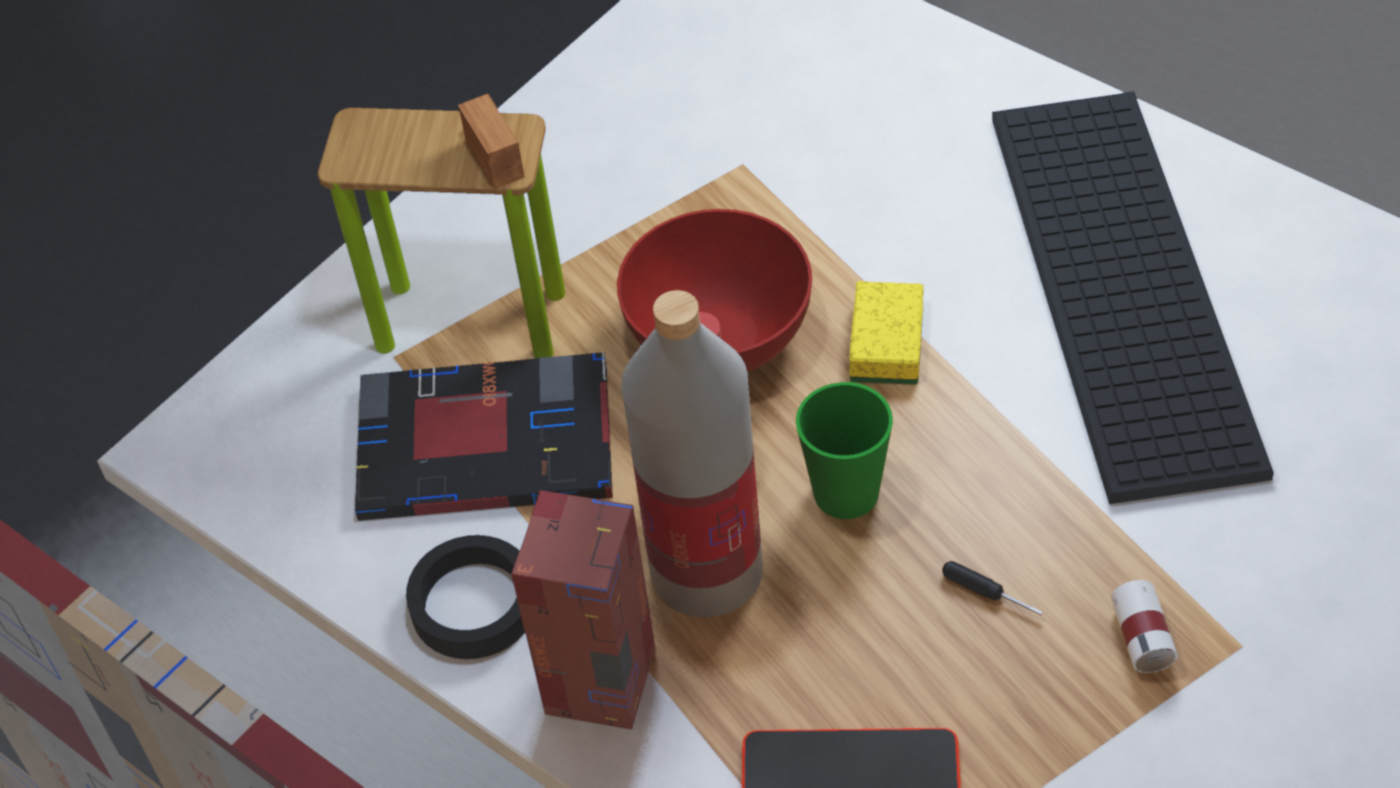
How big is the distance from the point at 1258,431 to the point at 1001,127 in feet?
1.280

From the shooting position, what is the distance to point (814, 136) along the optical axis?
2.018 meters

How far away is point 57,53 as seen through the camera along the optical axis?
3152 mm

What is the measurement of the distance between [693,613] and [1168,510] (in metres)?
0.379

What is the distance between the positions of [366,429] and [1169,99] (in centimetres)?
149.2

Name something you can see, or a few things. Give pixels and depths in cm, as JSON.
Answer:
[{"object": "cup", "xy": [845, 433], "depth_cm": 175.3}, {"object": "sponge", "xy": [886, 332], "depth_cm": 182.9}]

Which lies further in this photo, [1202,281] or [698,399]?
[1202,281]

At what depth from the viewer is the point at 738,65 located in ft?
6.834

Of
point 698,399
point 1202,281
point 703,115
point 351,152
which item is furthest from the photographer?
point 703,115

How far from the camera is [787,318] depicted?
1.858 metres

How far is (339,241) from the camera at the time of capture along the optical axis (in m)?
2.887

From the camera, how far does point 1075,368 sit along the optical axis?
1813 mm

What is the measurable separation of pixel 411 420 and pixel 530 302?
13.8 cm

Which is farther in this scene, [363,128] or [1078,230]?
[1078,230]

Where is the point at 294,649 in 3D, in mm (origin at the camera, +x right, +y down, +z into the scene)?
(-454, 286, 2500)

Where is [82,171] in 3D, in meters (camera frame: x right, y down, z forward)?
(-0.829, -0.299, 3.000)

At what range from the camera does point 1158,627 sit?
1634 millimetres

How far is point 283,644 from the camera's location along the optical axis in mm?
2505
